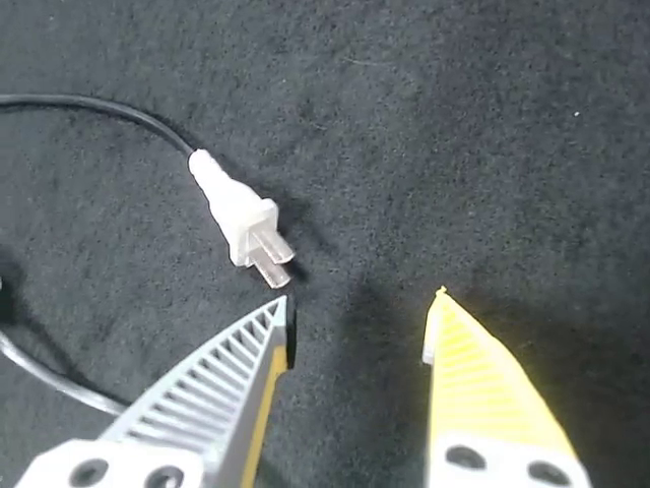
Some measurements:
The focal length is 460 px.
The range from the camera to the plug at [239, 224] is 13.5 cm.
A string stretched from the spot at pixel [223, 449] to the plug at [239, 224] would measure 7.0 cm.
Measured point to point, the spot at pixel [154, 68] and the spot at pixel [69, 276] are 8.4 cm apart.
The scene depth at the spot at pixel [69, 276] is 17.3 cm.
The range from the camera to the spot at pixel [223, 449] is 7.7 cm.
In this image, the depth of the spot at pixel [154, 68] is roughly 17.3 cm.
